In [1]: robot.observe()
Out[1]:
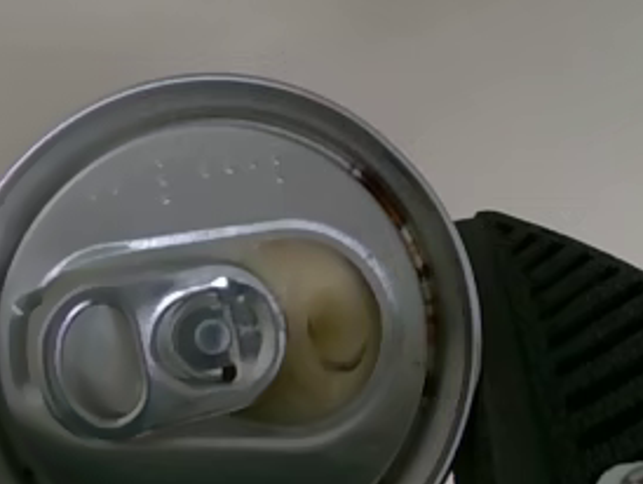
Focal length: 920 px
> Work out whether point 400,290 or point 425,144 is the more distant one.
point 425,144
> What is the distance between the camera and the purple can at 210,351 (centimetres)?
10.3 cm
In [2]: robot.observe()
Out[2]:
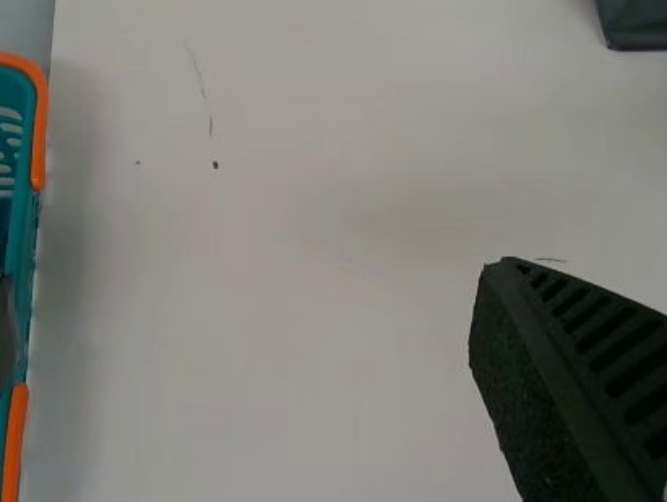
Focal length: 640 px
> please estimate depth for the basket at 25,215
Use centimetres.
37.8 cm
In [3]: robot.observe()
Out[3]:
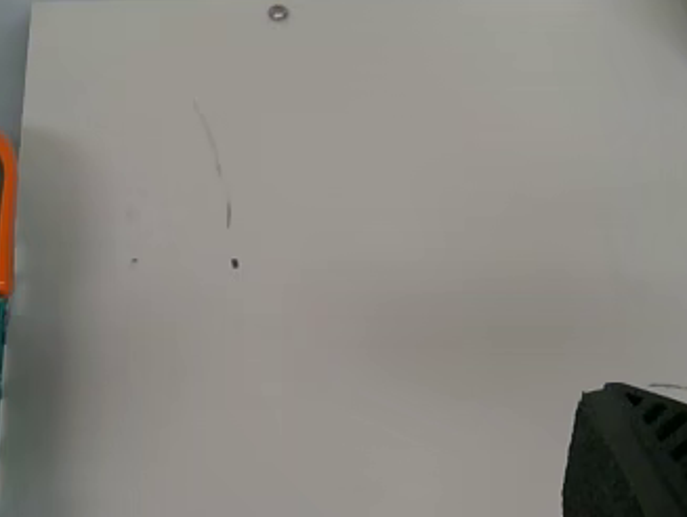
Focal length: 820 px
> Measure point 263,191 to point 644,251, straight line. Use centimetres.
23.8 cm
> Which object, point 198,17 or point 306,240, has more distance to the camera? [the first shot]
point 198,17
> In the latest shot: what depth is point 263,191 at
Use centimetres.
51.1 cm
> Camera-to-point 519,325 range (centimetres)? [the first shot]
10.1 cm
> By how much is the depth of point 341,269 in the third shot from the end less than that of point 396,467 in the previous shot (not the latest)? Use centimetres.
29.2 cm
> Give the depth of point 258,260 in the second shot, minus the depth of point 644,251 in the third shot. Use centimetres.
-6.8 cm
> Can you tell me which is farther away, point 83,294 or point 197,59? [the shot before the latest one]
point 197,59
